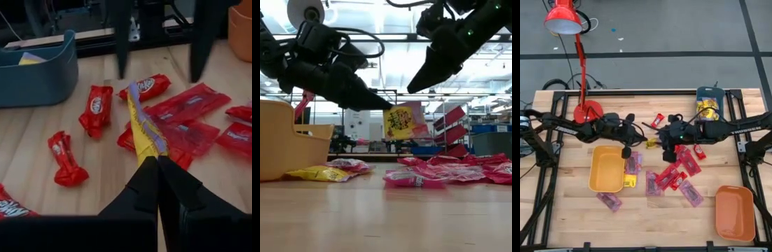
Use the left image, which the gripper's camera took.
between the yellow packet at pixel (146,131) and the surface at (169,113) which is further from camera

The surface at (169,113)

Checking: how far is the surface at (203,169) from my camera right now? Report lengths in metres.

Around 0.243 m

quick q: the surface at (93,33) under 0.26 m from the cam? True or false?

False

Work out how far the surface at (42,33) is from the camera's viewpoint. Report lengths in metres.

Around 2.598 m

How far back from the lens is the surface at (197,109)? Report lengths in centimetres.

Around 31.2 cm

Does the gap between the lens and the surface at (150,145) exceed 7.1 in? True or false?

False

